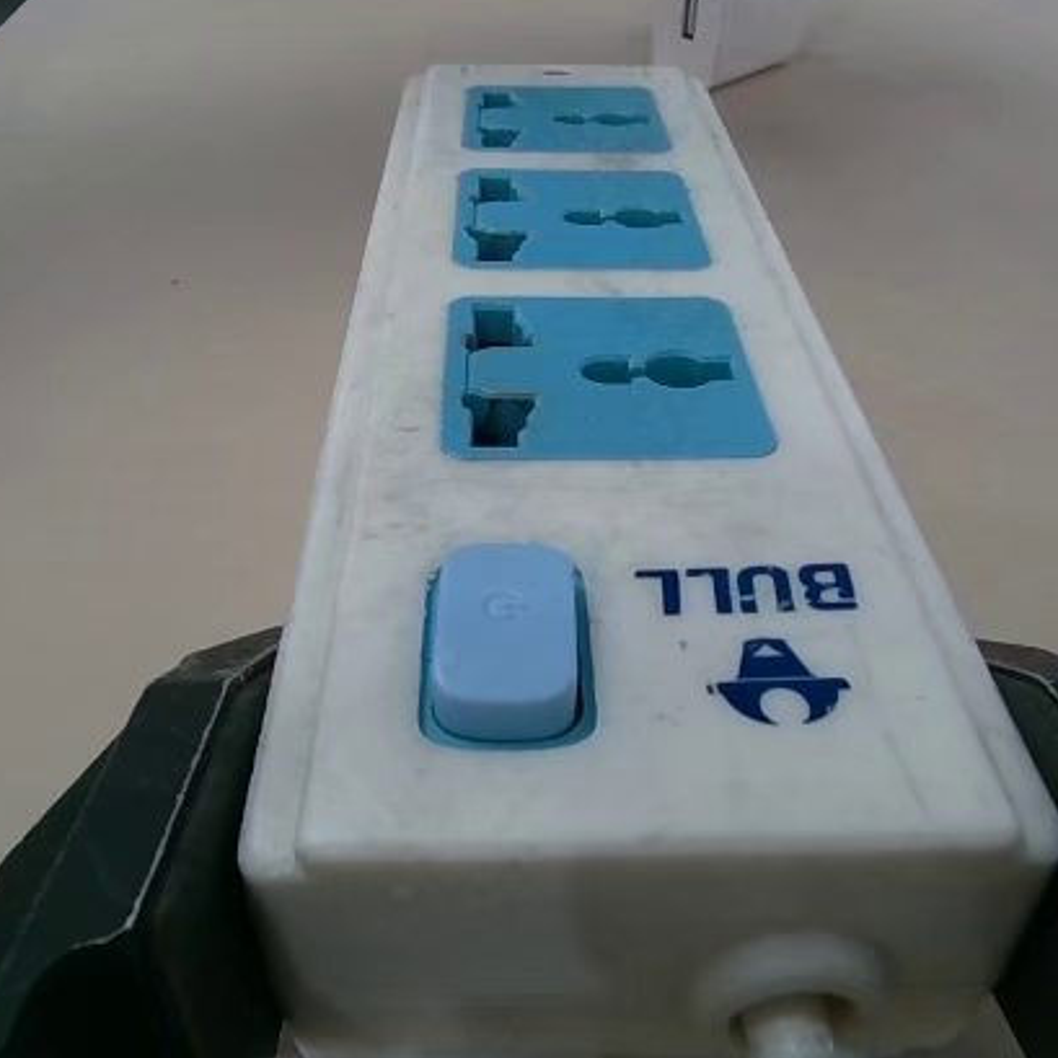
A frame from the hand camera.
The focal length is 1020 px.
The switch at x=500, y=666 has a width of 1 cm.
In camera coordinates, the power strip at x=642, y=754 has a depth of 7 cm.
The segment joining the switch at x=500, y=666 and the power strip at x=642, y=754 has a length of 1 cm.
